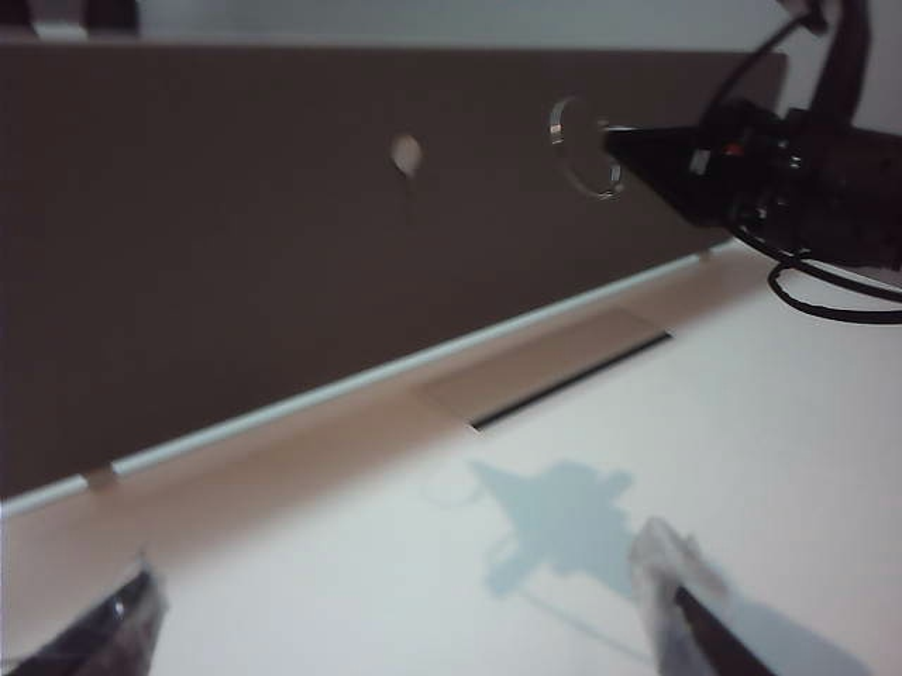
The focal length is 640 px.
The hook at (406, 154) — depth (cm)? 61.1
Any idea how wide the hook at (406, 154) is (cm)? 3.7
